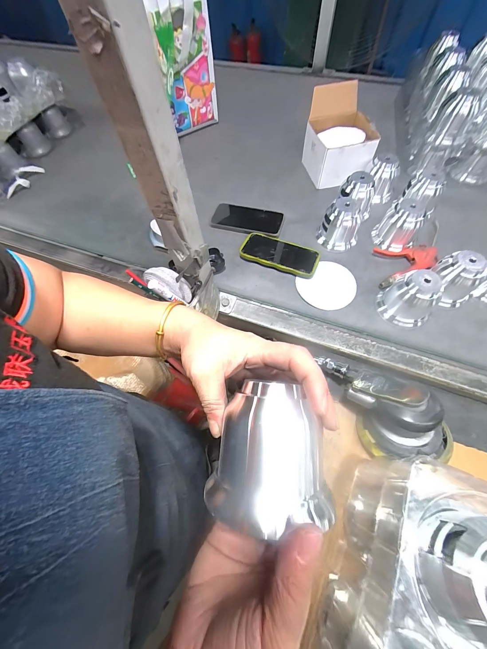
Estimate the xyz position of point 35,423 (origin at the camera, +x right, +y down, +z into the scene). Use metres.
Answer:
(-0.105, 0.050, 0.127)

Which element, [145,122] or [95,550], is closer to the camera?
[95,550]

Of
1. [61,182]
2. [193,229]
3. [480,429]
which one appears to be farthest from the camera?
[61,182]

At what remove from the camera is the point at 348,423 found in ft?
1.316

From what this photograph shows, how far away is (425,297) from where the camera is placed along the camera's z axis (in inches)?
16.04

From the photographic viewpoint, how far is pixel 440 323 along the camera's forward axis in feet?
1.543

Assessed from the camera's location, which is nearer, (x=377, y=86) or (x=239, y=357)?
(x=239, y=357)

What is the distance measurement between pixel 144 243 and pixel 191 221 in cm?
31.1

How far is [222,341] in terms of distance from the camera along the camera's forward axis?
0.201 meters

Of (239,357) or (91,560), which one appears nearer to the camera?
(91,560)

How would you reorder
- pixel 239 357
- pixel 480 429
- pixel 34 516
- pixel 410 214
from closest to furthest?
pixel 34 516, pixel 239 357, pixel 480 429, pixel 410 214

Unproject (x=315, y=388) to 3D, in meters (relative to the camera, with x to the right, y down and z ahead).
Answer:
(0.044, 0.040, 0.156)

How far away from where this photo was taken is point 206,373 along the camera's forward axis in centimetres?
18.6

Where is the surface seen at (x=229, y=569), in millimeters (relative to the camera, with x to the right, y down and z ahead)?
(-9, 161, 165)

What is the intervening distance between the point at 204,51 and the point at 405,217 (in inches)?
27.71

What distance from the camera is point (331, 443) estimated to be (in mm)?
390

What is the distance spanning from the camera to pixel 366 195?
1.797 ft

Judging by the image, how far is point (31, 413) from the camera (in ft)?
0.421

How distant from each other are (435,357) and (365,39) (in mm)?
2292

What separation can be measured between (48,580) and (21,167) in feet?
3.381

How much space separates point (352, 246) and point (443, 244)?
0.228 meters

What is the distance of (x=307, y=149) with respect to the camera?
25.71 inches

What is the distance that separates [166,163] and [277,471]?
29.5 cm
